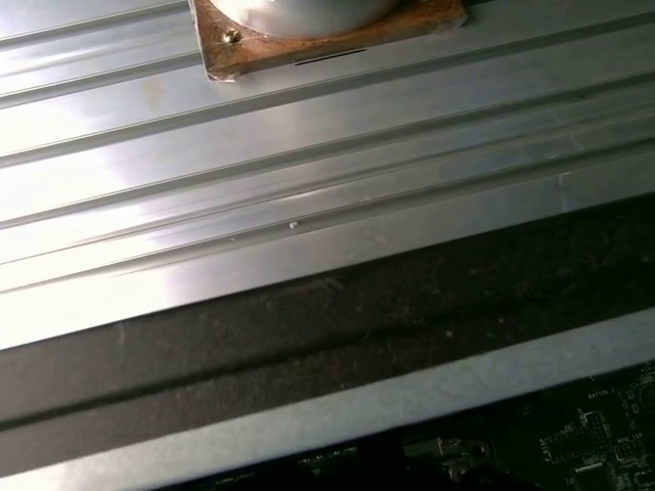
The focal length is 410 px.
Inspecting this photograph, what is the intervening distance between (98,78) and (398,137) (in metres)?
0.19

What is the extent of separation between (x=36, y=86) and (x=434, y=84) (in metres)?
0.24

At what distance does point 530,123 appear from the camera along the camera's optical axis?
0.24m

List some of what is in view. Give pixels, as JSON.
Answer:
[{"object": "black case wall", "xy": [307, 349]}]

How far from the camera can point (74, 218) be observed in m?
0.23

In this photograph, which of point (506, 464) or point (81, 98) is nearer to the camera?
point (506, 464)

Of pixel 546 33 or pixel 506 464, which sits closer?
pixel 506 464

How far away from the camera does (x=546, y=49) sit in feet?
0.81

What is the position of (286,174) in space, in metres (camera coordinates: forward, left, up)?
(0.235, 0.024, 0.044)

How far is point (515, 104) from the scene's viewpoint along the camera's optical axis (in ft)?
0.79

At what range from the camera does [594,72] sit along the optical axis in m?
0.24

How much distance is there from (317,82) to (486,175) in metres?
0.12

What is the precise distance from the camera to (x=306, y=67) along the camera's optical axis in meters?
0.24

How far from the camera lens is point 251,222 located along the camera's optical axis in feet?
0.76

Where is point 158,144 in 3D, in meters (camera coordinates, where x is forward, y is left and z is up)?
(0.238, 0.101, 0.063)

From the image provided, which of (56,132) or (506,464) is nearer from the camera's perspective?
(506,464)

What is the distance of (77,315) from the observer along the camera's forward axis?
22.3 centimetres
